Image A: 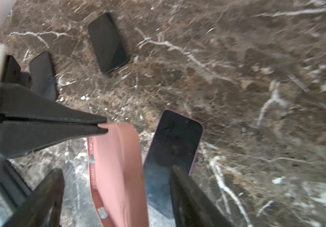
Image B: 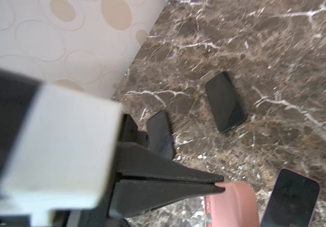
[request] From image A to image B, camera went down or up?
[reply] Up
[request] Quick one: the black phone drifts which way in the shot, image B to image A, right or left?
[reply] Left
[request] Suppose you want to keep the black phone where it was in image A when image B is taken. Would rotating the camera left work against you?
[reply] Yes
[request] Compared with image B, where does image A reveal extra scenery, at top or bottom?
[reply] Bottom
